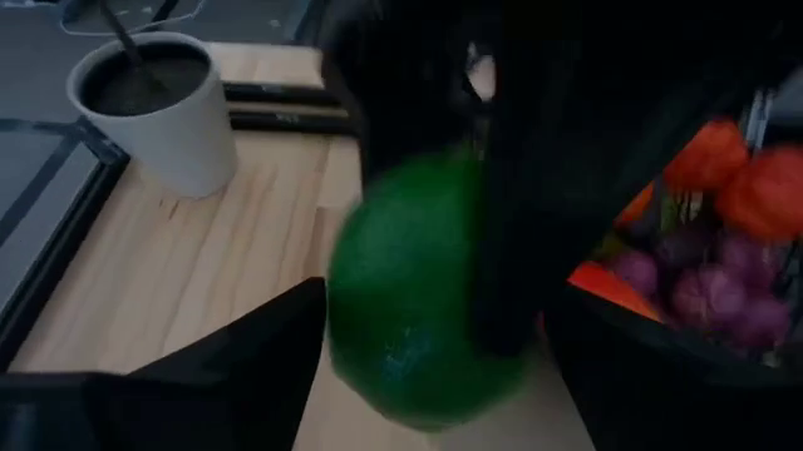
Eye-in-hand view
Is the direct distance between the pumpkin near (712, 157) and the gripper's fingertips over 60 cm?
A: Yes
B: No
B

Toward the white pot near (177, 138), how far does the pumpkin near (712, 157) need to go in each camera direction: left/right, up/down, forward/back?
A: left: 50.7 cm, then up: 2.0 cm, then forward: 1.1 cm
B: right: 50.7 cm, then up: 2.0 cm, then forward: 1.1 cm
A

